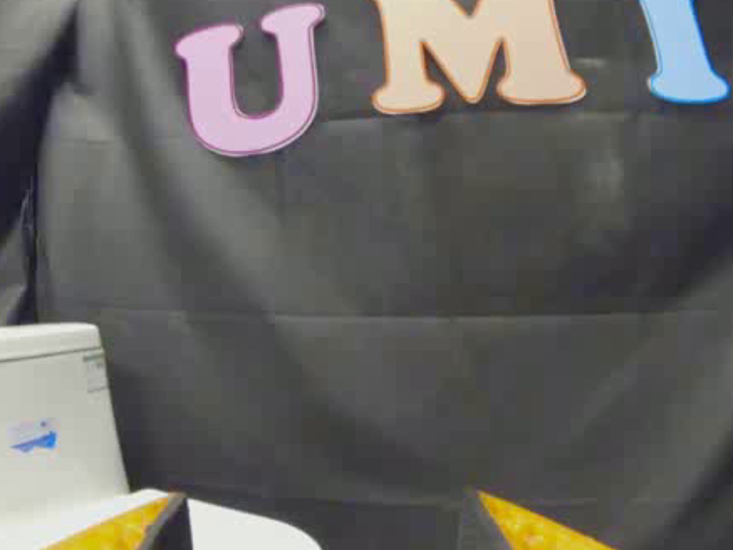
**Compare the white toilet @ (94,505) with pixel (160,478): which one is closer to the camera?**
The white toilet @ (94,505)

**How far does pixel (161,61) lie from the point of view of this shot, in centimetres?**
About 95.8 cm

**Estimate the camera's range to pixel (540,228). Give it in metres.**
About 0.816 m

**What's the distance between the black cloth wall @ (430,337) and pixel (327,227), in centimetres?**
About 26.2 cm

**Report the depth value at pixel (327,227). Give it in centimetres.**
About 88.9 cm

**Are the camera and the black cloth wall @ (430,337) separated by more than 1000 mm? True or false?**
False

